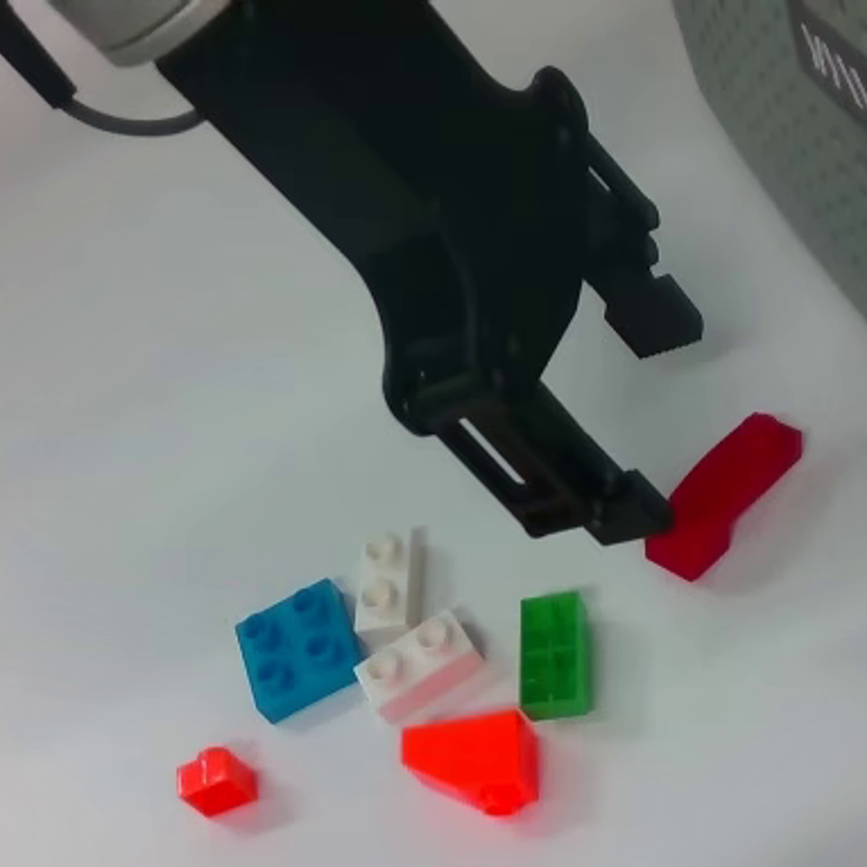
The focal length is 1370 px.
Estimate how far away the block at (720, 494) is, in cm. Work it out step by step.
True size ~ 4.9 cm
Opposite edges: (663, 568), (778, 421)
Apparent size = sqrt((778 - 663)**2 + (568 - 421)**2) = 187 px
Distance from the camera = focal length * true size / apparent size = 1370 * 4.9 / 187 = 35.9 cm
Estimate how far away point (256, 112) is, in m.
0.232
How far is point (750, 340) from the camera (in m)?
0.385
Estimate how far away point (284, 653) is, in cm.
38.0
